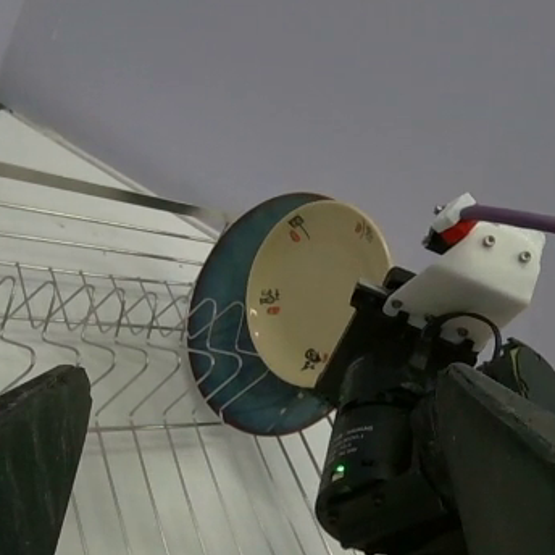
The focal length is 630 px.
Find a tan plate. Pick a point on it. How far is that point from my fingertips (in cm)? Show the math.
Where the fingertips would meet: at (262, 378), depth ≈ 14.9 cm
Tan plate: at (312, 258), depth ≈ 53.4 cm
Ahead = object depth - fingertip depth = 53.4 - 14.9 = 38.5 cm
Right of the fingertips ≈ 2.7 cm
Down from the fingertips ≈ -5.9 cm
Straight-line distance = sqrt(ahead^2 + right^2 + down^2) = sqrt(38.5^2 + 2.7^2 + (-5.9)^2) = 39.0 cm
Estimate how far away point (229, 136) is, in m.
0.748
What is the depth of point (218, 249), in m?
0.605
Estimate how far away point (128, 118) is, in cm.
75.0
